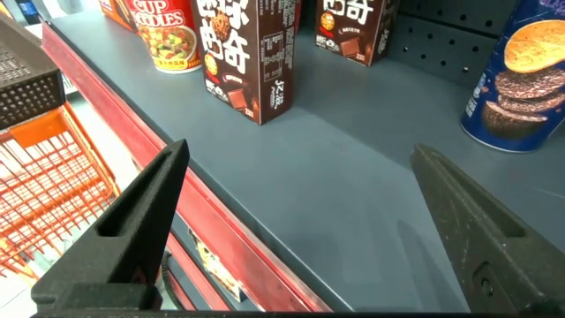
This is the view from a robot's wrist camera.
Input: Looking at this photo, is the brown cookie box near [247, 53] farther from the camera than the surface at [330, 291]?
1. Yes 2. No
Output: 1.
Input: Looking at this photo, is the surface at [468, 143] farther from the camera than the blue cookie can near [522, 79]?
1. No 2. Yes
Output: 2.
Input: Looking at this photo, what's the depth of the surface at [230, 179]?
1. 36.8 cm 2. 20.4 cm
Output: 2.
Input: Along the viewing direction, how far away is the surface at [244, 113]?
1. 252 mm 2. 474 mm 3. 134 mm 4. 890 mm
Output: 1.
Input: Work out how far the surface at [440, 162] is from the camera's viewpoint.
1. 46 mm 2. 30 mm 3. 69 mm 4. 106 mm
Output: 4.
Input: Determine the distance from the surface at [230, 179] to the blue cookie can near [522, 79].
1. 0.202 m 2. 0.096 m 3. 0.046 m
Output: 1.
